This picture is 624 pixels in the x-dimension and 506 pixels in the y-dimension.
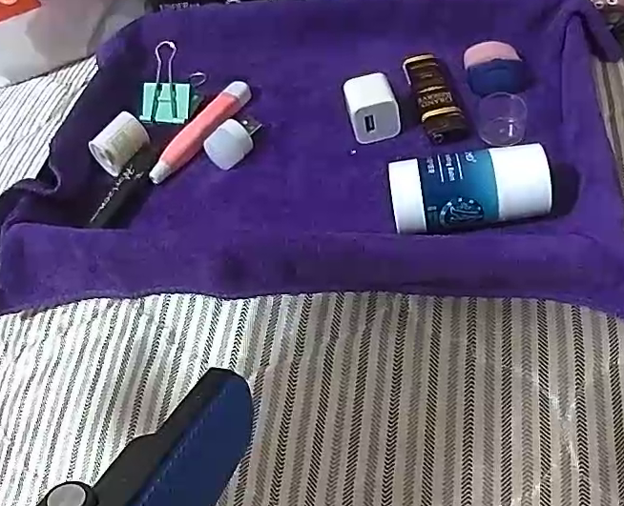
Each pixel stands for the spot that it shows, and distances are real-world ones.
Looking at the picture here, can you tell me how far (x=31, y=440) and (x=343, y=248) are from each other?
200mm

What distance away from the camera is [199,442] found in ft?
0.315

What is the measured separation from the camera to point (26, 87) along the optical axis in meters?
0.488

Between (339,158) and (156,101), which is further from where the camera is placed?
(156,101)

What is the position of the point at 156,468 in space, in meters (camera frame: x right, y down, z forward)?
(-0.026, 0.033, 0.085)

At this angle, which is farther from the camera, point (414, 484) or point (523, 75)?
point (523, 75)

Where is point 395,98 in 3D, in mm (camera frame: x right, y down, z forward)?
(45, -86, 318)

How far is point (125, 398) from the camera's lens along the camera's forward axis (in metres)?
0.281

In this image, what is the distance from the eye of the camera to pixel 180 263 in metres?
0.286

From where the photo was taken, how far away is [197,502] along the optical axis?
9.4 cm

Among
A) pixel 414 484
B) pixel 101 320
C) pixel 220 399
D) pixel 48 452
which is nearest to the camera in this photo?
pixel 220 399

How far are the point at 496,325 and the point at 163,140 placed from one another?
0.800 feet

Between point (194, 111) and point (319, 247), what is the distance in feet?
0.582

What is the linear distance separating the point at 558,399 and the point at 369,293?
0.101 m

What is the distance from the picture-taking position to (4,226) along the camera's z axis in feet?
1.045

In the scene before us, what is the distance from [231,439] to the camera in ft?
0.350

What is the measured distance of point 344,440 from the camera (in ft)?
0.796

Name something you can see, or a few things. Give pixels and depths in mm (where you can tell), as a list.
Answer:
- beige roll (119, 140): 354 mm
- clear cap (503, 116)
- purple towel (320, 245): 258 mm
- white-and-blue bottle (471, 188): 258 mm
- dark tube (433, 97): 328 mm
- pink pen-like stick (200, 130): 358 mm
